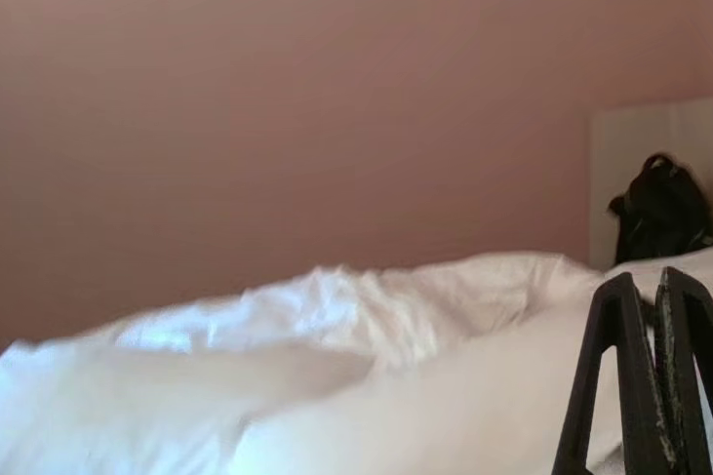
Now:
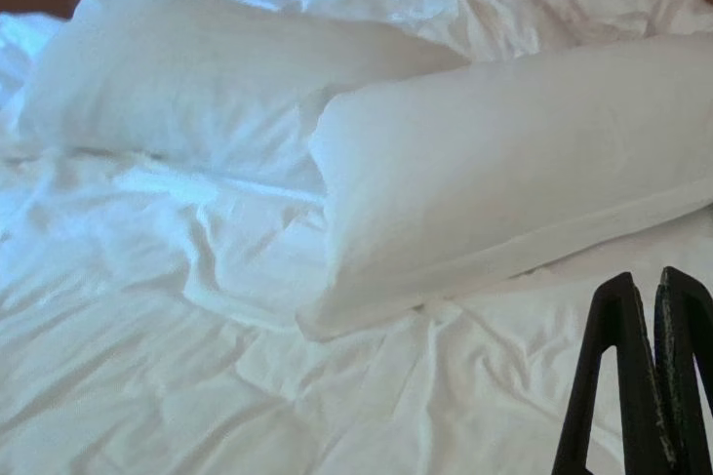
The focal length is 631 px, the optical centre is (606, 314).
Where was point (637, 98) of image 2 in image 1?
[527, 382]
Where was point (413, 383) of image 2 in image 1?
out of view
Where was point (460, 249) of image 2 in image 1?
out of view
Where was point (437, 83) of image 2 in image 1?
[349, 399]
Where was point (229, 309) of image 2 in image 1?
out of view
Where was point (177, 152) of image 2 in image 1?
out of view
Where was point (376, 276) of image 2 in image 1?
out of view
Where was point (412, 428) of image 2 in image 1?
out of view
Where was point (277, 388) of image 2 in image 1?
out of view
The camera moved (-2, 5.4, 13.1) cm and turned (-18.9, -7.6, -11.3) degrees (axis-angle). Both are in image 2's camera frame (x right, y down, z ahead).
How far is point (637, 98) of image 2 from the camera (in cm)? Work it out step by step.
In image 1: (527, 382)
Lens distortion: small
Corrected for the turn = (527, 382) rotated by (18.9, 7.6, 11.3) degrees = (619, 164)
Disparity in y = 164 - 98 = 66 px
Pixels from centre = 164 - 314 = -150 px
Depth = (focal length · move down - pixels from centre · move ahead) / disparity = (631 · 5.4 - (-150) · 13.1) / 66 = (3407.4 - (-1965)) / 66 = 5372.4 / 66 = 81.4 cm
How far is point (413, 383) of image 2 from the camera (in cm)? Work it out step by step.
In image 1: out of view, so can't triangulate
Depth by eye ≈ 61.4 cm
